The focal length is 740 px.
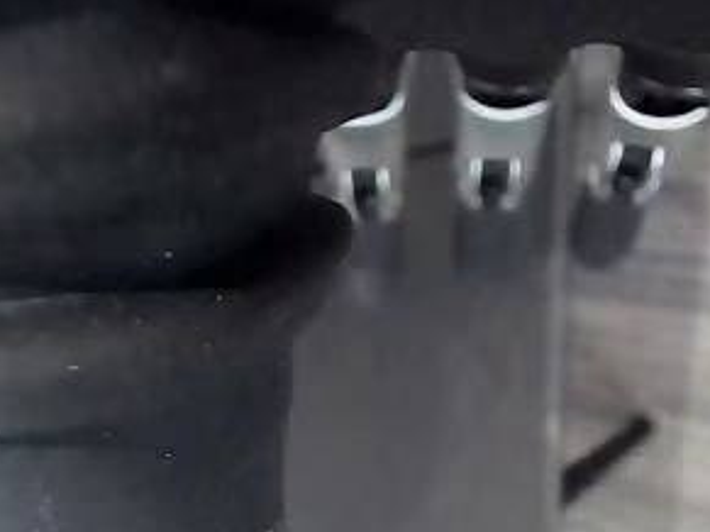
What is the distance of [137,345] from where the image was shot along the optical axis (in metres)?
0.055

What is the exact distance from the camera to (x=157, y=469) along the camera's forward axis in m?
0.061

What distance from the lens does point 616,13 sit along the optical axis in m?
0.086

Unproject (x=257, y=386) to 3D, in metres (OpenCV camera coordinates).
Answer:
(-0.008, 0.010, 0.064)

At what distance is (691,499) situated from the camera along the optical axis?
754 millimetres

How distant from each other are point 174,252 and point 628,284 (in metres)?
0.765

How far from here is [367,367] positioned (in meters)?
0.420

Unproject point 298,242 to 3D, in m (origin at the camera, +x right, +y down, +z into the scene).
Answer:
(-0.005, -0.002, 0.065)

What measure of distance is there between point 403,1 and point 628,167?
9.1 cm

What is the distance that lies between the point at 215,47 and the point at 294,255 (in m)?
0.018

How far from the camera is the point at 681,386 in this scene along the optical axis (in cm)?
73.8

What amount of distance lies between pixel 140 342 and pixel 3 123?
0.65 inches

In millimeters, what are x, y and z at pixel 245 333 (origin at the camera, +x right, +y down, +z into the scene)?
(-9, 5, 59)

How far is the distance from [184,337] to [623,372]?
31.50 inches

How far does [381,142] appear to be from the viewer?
0.502ft

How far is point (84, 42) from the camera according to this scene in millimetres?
49

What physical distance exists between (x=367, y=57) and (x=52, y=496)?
0.044 m

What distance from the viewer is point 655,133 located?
142 mm
